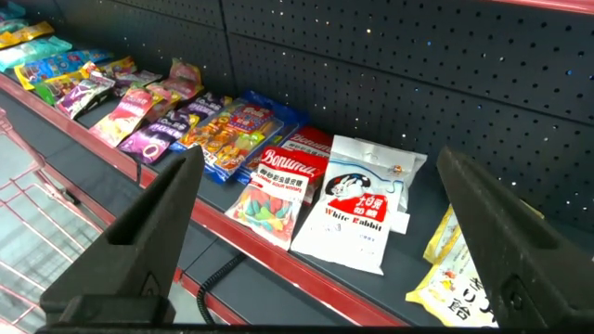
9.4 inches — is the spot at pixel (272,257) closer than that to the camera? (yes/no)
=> No.
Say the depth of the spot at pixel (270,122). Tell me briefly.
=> Close to 25.4 inches.
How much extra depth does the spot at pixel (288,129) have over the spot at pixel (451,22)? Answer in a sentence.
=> The spot at pixel (288,129) is 8.9 inches farther back.
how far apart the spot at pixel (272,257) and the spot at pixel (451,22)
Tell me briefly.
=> Just about 16.9 inches.
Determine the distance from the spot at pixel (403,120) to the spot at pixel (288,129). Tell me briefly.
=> approx 9.1 inches
